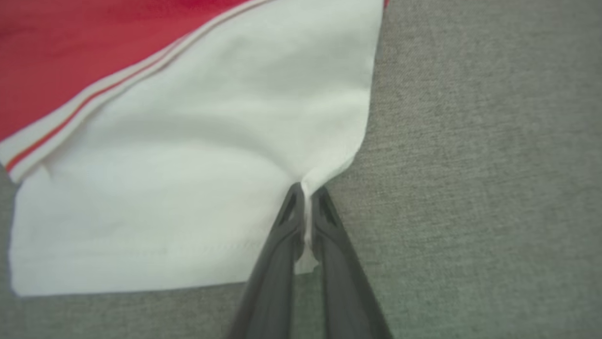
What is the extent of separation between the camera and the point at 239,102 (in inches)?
3.69

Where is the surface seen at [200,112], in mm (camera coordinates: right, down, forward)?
(-39, -22, 91)

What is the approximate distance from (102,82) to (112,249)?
0.219ft

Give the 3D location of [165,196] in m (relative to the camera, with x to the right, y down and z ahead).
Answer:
(-0.052, 0.010, 0.089)

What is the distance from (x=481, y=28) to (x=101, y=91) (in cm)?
16.7

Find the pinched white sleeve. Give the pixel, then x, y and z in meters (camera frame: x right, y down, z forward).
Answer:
(192, 180), at (-0.041, 0.004, 0.090)

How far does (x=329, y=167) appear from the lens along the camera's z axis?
0.093m

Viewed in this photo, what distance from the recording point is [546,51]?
0.342 ft

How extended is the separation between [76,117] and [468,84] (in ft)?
0.524

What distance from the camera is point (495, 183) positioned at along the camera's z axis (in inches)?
3.60

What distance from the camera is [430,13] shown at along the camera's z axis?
109 millimetres

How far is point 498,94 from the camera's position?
9.9cm

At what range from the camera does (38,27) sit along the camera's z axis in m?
0.101

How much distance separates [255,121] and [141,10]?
77 mm

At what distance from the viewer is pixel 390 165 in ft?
0.307
